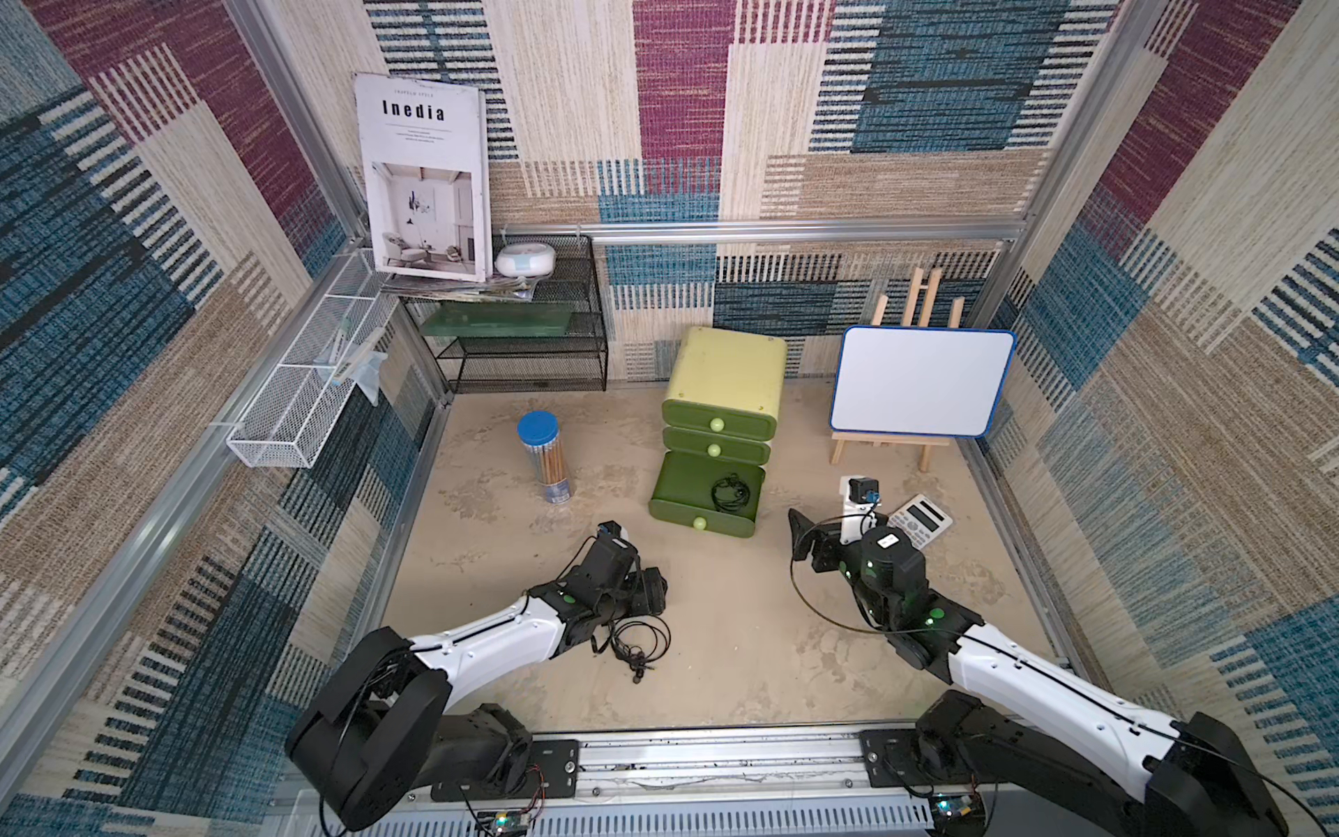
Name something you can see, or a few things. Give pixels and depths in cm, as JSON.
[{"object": "black earphones large loop", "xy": [715, 487], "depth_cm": 103.5}, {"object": "black earphones round coil", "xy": [729, 492], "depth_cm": 103.3}, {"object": "small whiteboard on easel", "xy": [895, 384], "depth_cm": 99.6}, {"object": "white calculator", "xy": [923, 522], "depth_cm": 98.3}, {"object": "blue-lid pencil canister", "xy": [538, 431], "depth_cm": 88.7}, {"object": "black wire shelf rack", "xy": [554, 340], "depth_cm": 116.8}]
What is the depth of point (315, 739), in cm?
43.1
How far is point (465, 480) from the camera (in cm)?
107.7
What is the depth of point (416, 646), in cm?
47.3
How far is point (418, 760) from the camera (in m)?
0.441
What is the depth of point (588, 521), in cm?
100.8
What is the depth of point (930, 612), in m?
0.620
